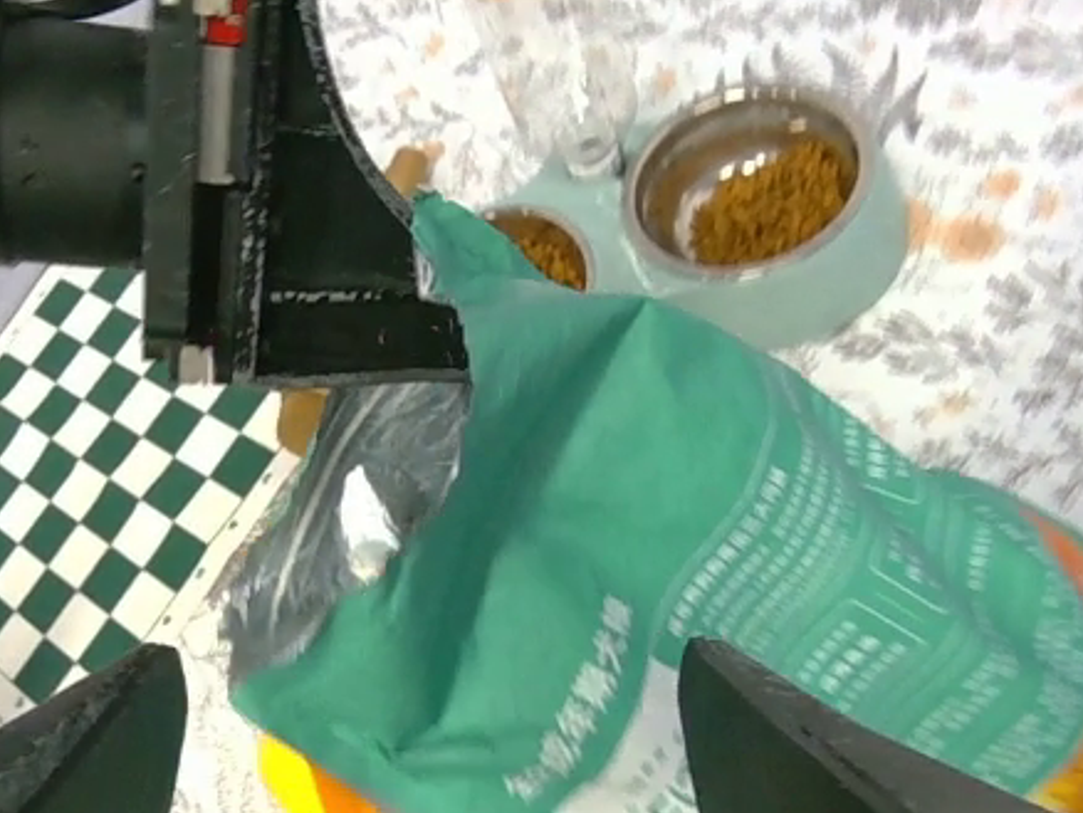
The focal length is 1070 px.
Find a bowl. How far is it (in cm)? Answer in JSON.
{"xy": [750, 119], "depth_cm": 61.4}
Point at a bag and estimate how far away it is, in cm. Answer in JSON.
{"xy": [676, 505], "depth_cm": 26.3}
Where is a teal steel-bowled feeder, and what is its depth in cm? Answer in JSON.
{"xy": [785, 300], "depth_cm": 56.8}
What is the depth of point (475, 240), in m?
0.289
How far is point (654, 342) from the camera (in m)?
0.263
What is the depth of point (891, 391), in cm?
56.1
